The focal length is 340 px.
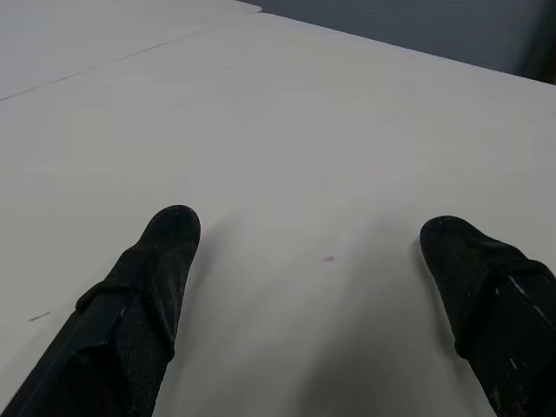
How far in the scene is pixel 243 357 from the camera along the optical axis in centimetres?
9.3

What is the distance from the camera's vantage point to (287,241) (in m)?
0.122

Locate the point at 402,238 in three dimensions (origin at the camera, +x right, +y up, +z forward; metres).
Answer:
(0.045, -0.010, 0.120)

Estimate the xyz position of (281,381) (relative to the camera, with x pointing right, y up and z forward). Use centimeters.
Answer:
(0.2, -4.5, 8.9)

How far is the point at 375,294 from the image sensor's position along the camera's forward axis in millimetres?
106

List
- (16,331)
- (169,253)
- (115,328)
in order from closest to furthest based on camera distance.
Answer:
(115,328) < (169,253) < (16,331)

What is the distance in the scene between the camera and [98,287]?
6.3 cm

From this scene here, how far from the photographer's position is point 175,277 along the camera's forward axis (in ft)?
0.262

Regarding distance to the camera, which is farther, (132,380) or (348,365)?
(348,365)

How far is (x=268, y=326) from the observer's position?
100 millimetres

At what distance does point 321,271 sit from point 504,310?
0.182ft

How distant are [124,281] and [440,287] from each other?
7.8 cm

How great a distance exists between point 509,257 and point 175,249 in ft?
0.242

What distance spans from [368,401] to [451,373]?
0.077ft

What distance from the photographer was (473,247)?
77mm

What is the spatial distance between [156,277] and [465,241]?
0.071 metres

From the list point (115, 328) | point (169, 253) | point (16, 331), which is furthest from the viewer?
point (16, 331)

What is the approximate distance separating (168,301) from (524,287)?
2.79 inches

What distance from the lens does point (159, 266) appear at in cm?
7.2

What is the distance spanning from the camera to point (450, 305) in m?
0.084

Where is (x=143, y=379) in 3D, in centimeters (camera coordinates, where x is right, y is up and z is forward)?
(-2.5, -3.2, 6.4)
